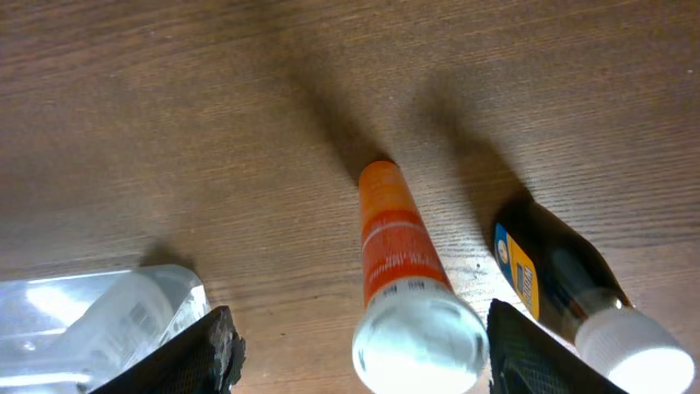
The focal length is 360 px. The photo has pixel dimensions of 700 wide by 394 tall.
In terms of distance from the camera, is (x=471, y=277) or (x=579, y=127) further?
(x=471, y=277)

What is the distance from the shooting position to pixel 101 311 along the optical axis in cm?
19.3

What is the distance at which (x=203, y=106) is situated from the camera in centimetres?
20.3

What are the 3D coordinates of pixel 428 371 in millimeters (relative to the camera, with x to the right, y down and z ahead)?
(20, 42, 85)

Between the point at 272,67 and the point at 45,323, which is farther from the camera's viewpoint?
the point at 45,323

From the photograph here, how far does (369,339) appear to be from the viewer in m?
0.09

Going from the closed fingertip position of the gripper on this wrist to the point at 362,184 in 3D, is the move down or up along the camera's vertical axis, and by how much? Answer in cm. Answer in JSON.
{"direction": "up", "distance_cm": 4.1}

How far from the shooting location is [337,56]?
0.632ft

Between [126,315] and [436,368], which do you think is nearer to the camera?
[436,368]

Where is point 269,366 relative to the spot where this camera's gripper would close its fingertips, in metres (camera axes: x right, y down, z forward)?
(-0.059, 0.096, 0.177)

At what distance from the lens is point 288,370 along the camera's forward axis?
274mm

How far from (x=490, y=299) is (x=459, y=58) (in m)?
0.16

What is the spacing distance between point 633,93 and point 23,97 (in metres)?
0.35

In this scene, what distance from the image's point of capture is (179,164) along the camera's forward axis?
0.706 feet

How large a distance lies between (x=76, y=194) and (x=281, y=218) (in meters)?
0.13

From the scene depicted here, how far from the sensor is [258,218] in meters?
0.23

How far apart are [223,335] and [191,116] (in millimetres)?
158

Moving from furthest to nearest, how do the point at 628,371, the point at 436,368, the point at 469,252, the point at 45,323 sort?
the point at 45,323
the point at 469,252
the point at 628,371
the point at 436,368

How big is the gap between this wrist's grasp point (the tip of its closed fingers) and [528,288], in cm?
12.3

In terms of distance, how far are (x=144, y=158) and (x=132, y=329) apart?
0.326 feet

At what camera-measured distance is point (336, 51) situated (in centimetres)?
19.2

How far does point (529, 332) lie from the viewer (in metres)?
0.07

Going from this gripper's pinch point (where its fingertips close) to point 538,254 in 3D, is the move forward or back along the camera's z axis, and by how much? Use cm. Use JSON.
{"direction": "forward", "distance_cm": 7.5}

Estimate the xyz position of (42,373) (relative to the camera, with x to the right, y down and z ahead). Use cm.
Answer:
(-12.7, 7.4, 14.6)

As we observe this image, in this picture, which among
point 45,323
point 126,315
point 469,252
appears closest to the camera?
point 126,315

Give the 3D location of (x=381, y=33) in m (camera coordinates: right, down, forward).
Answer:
(0.018, -0.086, 0.188)
